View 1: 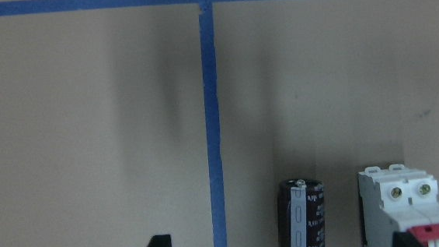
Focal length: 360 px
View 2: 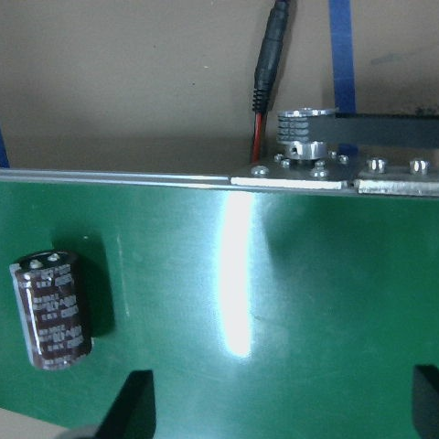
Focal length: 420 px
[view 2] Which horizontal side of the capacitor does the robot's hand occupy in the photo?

Right.

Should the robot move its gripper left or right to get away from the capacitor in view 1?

Left.

